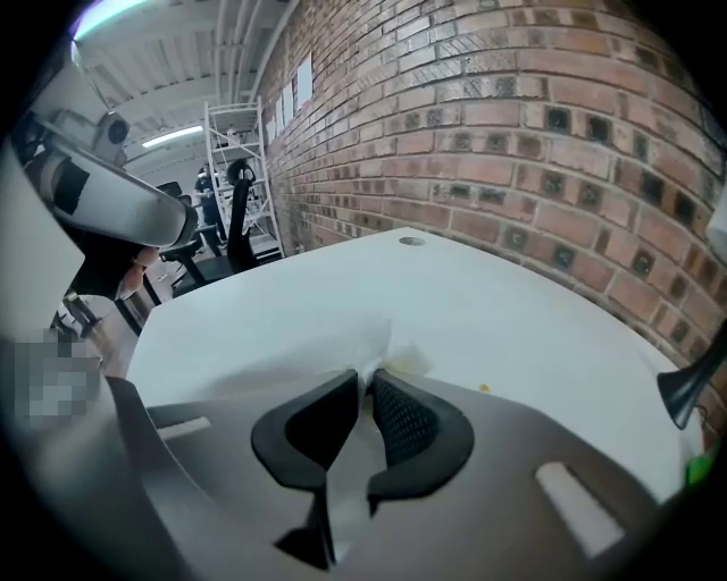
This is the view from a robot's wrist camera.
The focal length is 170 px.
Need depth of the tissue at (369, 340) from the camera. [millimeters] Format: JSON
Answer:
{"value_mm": 149}
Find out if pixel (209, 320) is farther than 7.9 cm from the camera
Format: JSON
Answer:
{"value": true}
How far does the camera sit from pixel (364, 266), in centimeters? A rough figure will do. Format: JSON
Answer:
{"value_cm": 27}
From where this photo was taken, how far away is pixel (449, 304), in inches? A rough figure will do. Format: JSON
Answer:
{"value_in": 7}
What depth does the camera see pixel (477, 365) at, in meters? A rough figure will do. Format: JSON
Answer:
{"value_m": 0.12}
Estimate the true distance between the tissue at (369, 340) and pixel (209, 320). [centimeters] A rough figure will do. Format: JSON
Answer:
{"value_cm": 20}
